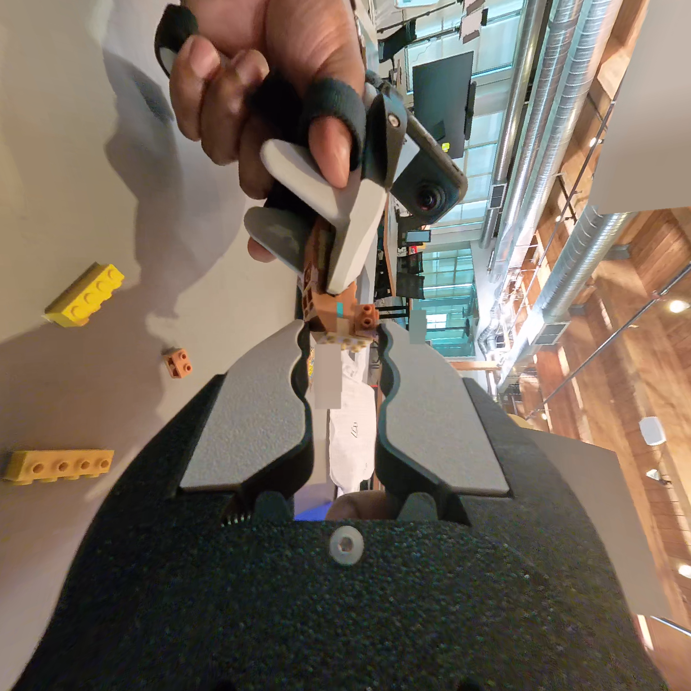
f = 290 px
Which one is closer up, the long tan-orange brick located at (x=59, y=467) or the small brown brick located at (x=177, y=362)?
The long tan-orange brick is closer.
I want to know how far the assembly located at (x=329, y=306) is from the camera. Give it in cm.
Estimated at 13.4 centimeters.
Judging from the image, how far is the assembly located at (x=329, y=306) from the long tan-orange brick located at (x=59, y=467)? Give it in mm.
128 millimeters
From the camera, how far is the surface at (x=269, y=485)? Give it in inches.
It's about 2.6 inches away.
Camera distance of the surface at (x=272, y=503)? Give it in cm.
Approximately 5.8 centimeters.
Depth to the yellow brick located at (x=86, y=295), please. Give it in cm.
The yellow brick located at (x=86, y=295) sits about 12.5 centimeters away.
